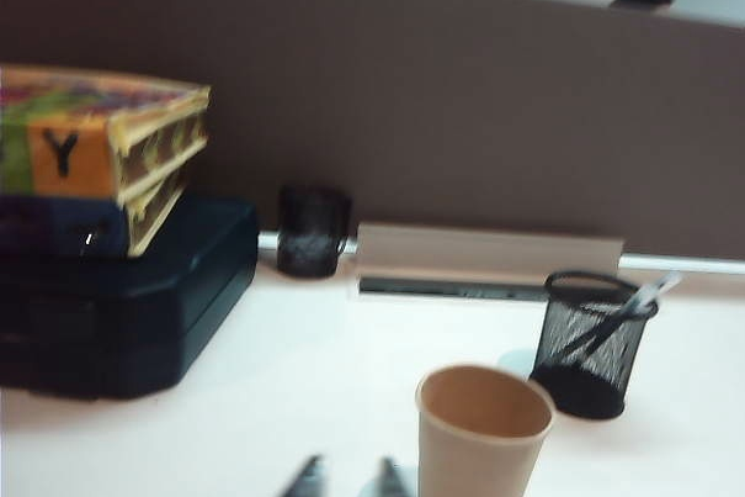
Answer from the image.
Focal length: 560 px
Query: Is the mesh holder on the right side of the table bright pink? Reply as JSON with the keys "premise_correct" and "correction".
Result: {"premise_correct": false, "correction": "The mesh holder on the right is black, not bright pink."}
Query: Is the paper cup seen at 482,450 on the gripper's right or left side?
Result: Right
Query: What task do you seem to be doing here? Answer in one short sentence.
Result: I may be about to pick up the paper cup, though the picture alone doesn't make that certain.
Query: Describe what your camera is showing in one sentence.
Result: A white table holds a tan paper cup, a black mesh holder with pens or similar items in it, a dark cylindrical object, and a black case with thick, colourful books or boxes stacked on it, with the tips of the gripper at the bottom edge.
Query: Determine if the end effector, advanced 21 cm along its pointing direction, would still be short of the paper cup seen at 482,450.
Result: Nope
